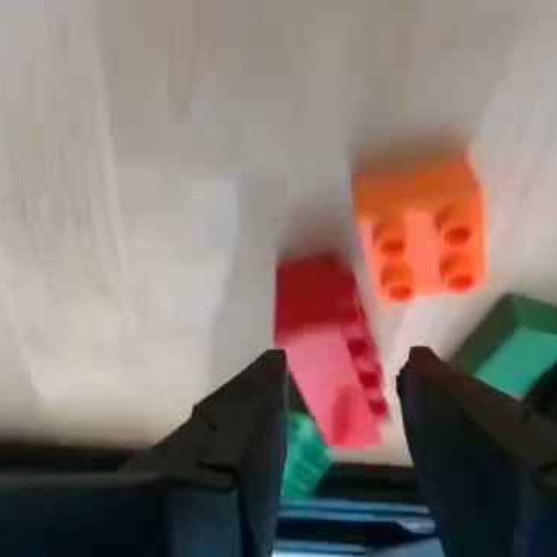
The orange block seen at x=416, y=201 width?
1.2 in
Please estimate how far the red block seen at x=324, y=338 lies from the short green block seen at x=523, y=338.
2.8 in
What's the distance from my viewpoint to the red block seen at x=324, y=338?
5.6 in
